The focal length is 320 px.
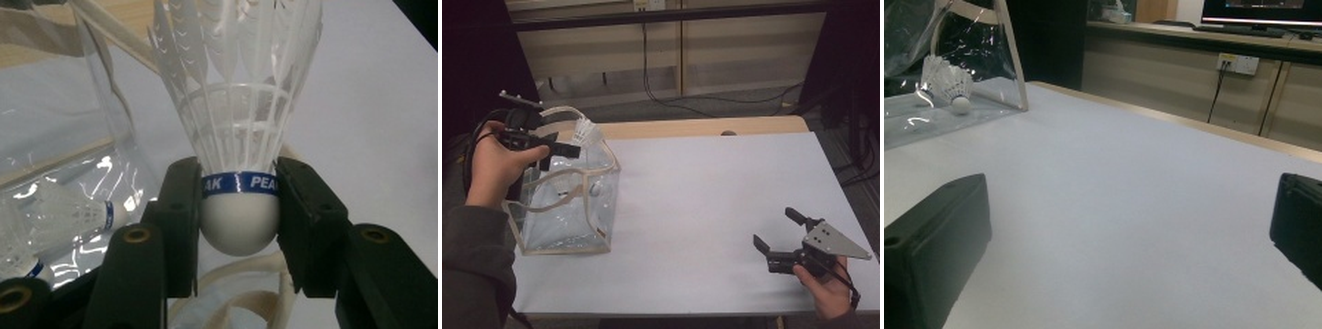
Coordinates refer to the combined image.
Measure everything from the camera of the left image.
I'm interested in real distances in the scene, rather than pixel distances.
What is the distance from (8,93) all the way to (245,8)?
0.337 m

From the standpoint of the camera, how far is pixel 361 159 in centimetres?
43.3

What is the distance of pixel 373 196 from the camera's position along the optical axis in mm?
415

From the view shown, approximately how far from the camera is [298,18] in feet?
0.270

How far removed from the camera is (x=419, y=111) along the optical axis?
1.668 ft

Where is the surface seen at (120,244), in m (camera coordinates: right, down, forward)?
(-0.021, 0.017, 0.066)

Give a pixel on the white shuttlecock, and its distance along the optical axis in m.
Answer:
(238, 136), 0.082 m

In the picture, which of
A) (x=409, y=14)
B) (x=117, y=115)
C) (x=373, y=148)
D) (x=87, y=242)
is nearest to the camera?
(x=87, y=242)

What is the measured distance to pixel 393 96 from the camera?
0.504 m

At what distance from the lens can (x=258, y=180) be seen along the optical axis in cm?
8.4

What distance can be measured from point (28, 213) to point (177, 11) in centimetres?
26.7

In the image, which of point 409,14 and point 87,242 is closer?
point 87,242

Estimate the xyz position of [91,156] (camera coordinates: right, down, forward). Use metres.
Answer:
(-0.130, -0.007, 0.322)

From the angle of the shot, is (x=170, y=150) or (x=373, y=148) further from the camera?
(x=373, y=148)

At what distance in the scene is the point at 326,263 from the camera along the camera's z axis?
0.076 metres

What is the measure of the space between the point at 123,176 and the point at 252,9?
0.275m

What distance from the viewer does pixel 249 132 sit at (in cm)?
8.2

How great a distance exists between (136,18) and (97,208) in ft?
0.929
